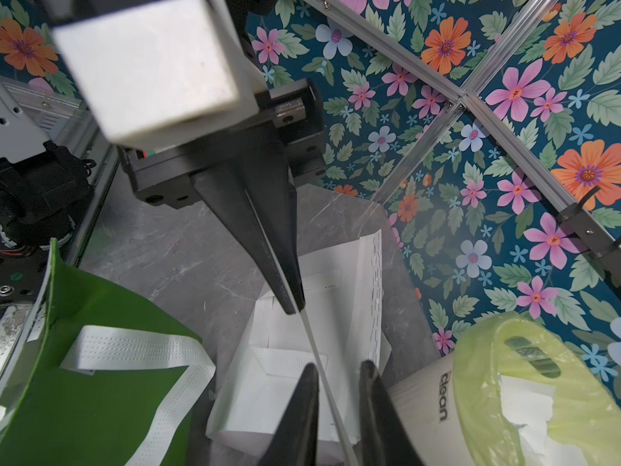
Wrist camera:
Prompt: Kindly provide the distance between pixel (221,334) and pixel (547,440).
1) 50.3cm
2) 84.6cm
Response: 1

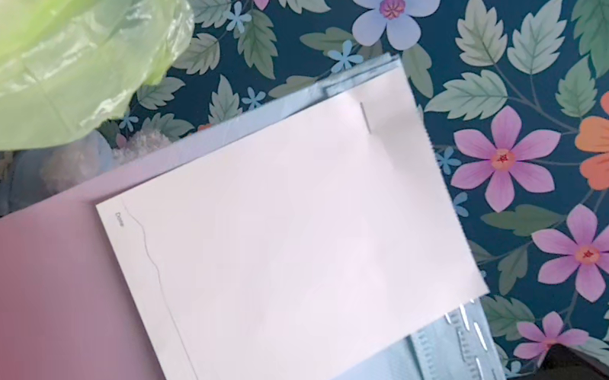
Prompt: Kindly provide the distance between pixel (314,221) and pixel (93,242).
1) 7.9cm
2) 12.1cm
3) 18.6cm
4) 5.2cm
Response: 1

